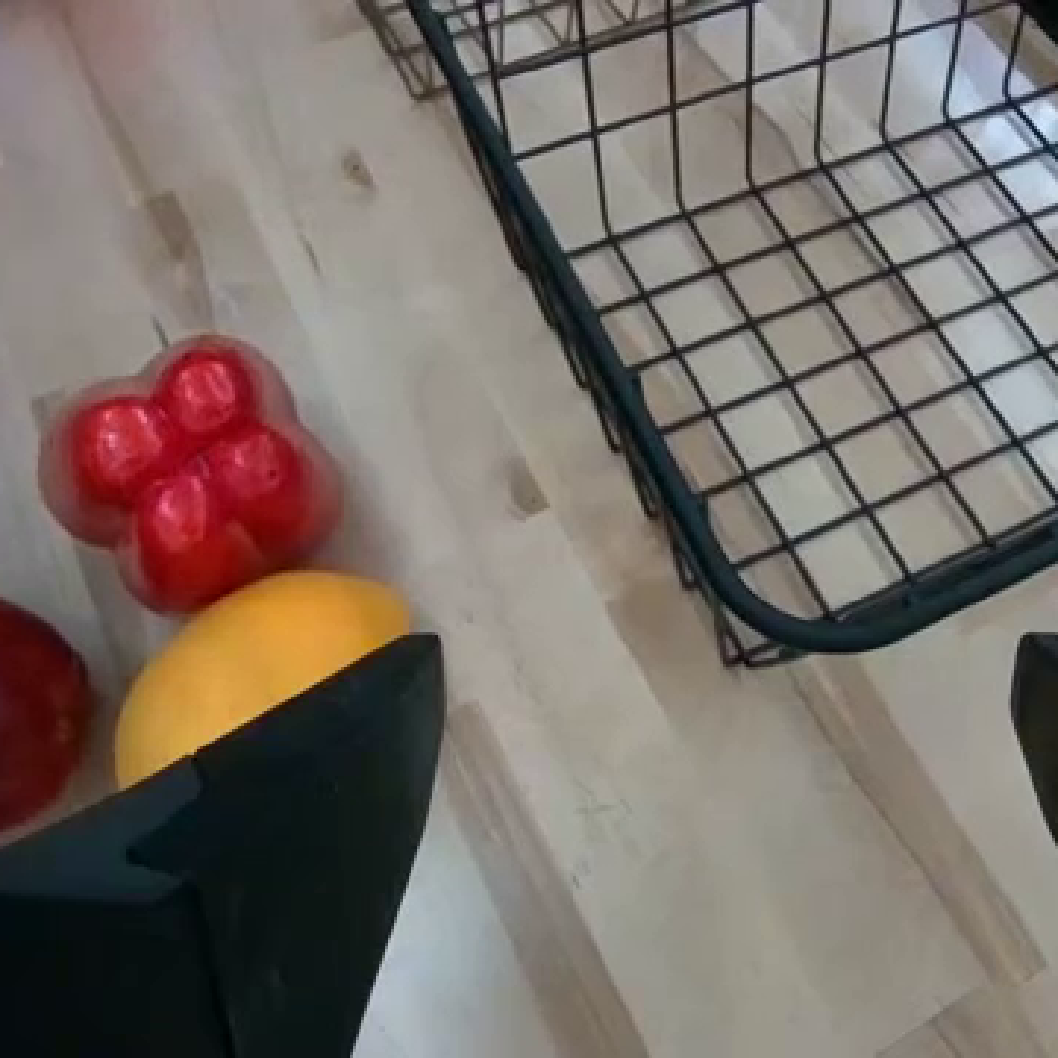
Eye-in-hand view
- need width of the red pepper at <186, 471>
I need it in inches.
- Approximately 2.5 inches.
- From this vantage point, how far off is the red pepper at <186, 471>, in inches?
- Approximately 8.6 inches.
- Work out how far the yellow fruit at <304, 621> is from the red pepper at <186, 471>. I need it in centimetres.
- Approximately 4.3 centimetres.
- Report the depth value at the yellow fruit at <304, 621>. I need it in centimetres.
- Approximately 22.4 centimetres.
